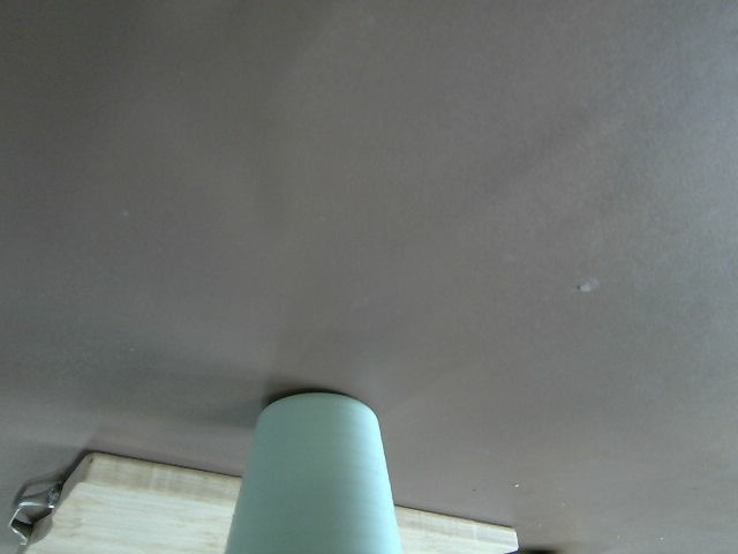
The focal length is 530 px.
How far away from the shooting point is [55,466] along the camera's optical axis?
30.4 centimetres

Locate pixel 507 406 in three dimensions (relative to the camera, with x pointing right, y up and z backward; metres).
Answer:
(0.068, -0.065, -0.262)

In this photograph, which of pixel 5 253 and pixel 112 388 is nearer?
pixel 5 253

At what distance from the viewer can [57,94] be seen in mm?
125

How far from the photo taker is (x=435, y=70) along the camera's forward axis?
0.407 feet

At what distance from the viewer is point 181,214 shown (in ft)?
0.510

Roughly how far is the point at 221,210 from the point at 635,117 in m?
0.115

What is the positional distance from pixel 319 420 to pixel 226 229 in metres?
0.104

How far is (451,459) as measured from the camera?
12.39 inches

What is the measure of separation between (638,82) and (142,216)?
0.137m

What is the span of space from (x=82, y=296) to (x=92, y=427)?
11.4cm

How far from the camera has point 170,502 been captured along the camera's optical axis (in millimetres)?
308

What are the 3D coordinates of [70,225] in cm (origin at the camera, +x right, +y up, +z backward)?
(-8.9, 1.5, -15.8)

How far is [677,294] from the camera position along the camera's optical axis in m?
0.195

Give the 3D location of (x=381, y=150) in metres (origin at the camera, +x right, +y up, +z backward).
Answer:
(0.003, 0.033, -0.141)

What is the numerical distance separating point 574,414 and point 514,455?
55mm

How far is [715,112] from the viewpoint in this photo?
13.5 cm

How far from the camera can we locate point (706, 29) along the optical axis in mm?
119

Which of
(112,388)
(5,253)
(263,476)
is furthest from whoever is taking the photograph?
(112,388)

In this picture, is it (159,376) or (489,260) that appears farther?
(159,376)

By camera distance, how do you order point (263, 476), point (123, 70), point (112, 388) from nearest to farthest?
point (123, 70) → point (263, 476) → point (112, 388)

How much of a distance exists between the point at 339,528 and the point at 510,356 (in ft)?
0.314
